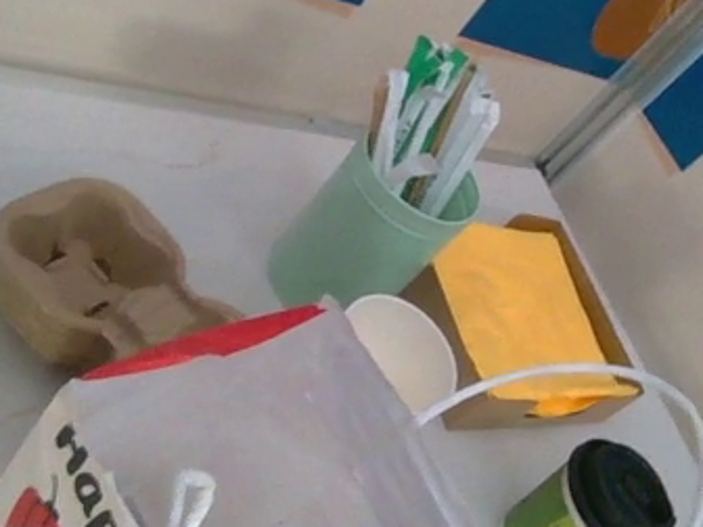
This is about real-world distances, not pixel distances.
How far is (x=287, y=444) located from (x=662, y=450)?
626 mm

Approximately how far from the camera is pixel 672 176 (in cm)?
95.3

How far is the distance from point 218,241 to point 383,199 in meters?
0.167

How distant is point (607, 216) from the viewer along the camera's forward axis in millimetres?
1023

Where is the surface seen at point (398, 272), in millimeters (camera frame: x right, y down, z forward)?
(36, 7, 629)

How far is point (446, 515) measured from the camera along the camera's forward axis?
30.4 centimetres

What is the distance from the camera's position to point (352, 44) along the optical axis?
2.638ft

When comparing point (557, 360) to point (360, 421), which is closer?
point (360, 421)

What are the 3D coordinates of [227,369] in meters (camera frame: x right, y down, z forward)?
(-0.043, 0.036, 0.290)

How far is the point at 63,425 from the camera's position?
0.837 feet

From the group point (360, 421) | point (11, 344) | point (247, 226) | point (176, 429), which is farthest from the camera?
point (247, 226)

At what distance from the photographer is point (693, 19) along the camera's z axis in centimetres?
91.1

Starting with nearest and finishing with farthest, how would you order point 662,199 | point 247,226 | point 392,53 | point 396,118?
point 396,118 → point 247,226 → point 392,53 → point 662,199

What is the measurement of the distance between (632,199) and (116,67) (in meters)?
0.621

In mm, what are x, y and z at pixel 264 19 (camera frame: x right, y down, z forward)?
(-78, -221, 742)

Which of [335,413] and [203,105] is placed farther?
[203,105]

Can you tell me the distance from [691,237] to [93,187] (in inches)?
26.96

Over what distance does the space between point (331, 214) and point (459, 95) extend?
130mm

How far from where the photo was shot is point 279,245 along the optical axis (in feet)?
2.236

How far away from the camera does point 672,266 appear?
94.8cm

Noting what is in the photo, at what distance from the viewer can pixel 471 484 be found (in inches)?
26.20

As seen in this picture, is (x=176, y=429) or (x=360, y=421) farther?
(x=360, y=421)

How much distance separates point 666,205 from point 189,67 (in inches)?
22.48
